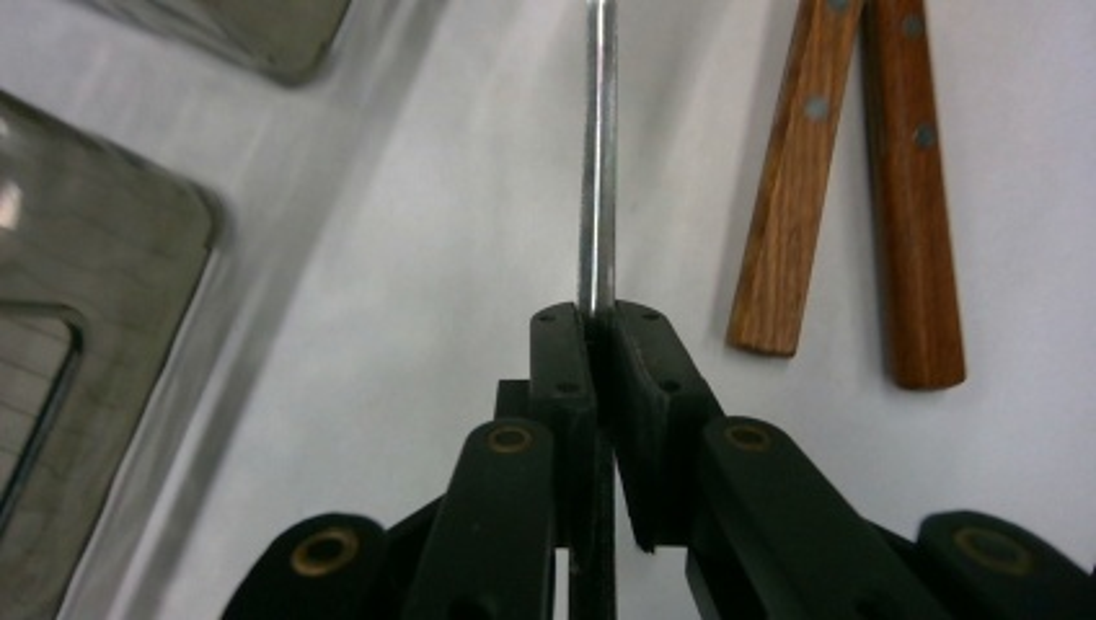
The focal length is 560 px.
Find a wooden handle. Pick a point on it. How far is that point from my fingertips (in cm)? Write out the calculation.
Where the fingertips would meet: pixel (598, 343), depth ≈ 11.2 cm
Wooden handle: pixel (774, 277), depth ≈ 13.4 cm
Forward = object depth − fingertip depth = 13.4 − 11.2 = 2.2 cm
Right of the fingertips ≈ 4.4 cm
Down from the fingertips ≈ -1.4 cm
Straight-line distance = √(forward² + right² + down²) = √(2.2² + 4.4² + (-1.4)²) = 5.1 cm
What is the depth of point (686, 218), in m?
0.146
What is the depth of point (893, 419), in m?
0.142
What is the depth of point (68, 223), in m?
0.100
